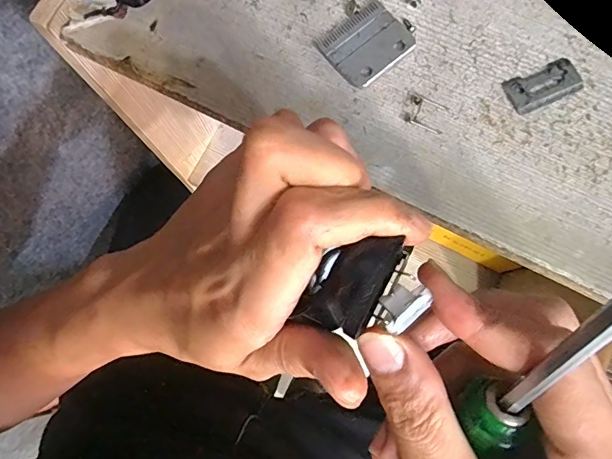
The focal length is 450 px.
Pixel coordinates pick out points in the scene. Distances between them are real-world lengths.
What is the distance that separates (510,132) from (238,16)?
172 mm

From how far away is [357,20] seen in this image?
264mm

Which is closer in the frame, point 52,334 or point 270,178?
point 270,178

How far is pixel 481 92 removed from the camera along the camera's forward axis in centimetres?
25.5

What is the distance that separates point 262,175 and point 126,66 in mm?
182

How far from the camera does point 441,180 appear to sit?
246mm

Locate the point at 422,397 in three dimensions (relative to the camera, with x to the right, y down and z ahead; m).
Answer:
(0.039, 0.056, 0.150)

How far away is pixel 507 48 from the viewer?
0.852 ft

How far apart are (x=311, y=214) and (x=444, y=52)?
0.178 m

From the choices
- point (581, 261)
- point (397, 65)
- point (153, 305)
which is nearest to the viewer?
point (153, 305)

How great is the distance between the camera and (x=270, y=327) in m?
0.159

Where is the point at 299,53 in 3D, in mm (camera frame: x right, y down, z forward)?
(-4, -104, 266)

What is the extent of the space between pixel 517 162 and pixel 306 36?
0.462 feet

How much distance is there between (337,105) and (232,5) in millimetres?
91

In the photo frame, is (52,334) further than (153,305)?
Yes

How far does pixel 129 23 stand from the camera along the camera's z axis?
27.2 cm

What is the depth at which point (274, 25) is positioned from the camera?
0.269 meters

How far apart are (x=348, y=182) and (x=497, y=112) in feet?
0.491

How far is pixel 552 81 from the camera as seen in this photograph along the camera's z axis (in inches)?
9.97

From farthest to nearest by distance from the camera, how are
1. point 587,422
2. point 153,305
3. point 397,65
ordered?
point 397,65 > point 153,305 > point 587,422

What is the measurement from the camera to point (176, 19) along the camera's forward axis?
10.87 inches

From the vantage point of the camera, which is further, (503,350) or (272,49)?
(272,49)

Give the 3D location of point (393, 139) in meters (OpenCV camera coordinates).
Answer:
(0.049, -0.051, 0.252)
